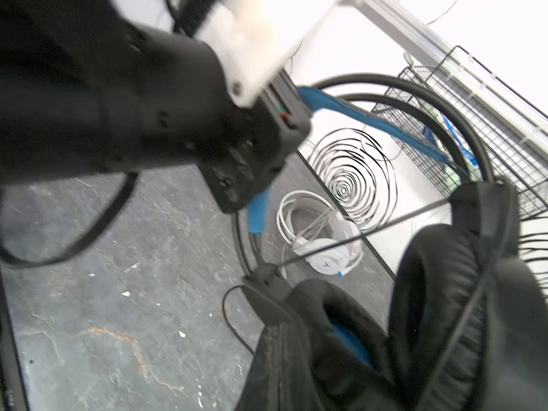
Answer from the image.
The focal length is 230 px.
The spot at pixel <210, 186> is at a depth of 144 mm.
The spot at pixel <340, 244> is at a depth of 501 mm.
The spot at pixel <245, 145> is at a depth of 117 mm.
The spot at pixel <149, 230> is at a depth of 478 mm.
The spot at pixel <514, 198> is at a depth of 130 mm.
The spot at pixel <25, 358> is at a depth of 327 mm.
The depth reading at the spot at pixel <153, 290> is 426 mm.
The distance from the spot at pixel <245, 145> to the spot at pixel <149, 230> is 440 mm.
